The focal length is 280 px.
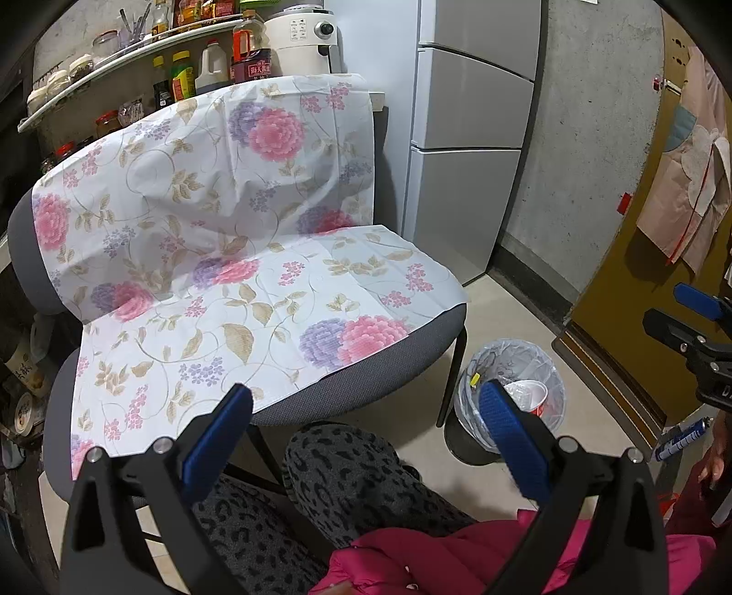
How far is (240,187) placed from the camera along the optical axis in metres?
0.455

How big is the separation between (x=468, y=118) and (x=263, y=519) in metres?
0.908

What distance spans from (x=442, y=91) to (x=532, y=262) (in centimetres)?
82.7

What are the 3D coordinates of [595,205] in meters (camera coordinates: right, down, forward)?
(0.799, -0.359, 0.684)

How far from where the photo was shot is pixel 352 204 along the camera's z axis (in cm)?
60.4

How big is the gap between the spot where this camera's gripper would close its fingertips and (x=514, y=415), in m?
0.071

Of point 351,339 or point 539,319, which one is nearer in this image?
point 351,339

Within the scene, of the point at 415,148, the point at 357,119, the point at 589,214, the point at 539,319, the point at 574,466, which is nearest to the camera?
the point at 574,466

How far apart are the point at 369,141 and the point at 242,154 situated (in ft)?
0.863

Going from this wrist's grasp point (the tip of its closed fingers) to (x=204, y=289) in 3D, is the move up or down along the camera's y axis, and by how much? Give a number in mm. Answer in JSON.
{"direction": "up", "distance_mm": 71}

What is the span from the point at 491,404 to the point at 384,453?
29.6 cm

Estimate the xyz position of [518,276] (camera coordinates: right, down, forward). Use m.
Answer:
(0.686, -0.144, 1.129)

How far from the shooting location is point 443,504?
0.319 m

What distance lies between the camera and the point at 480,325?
100.8 cm

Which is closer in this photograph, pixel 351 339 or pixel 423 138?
pixel 351 339

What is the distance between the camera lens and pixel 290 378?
346 millimetres

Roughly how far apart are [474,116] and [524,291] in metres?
0.821

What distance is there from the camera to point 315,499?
308 mm

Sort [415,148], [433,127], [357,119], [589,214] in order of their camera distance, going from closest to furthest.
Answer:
[357,119] < [433,127] < [415,148] < [589,214]

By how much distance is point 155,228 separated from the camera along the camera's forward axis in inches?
15.34

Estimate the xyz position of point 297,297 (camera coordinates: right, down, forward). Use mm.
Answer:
(-111, -19, 455)

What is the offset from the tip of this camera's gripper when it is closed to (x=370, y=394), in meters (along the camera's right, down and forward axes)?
(0.007, 0.077, 0.224)

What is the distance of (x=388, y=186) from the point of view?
2.480ft

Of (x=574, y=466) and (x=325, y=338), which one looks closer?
(x=574, y=466)

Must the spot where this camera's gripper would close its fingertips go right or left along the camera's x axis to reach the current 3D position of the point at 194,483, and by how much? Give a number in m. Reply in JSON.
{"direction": "left", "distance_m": 0.048}

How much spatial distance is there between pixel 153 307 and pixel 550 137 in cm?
127.2

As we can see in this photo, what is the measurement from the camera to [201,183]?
0.409m
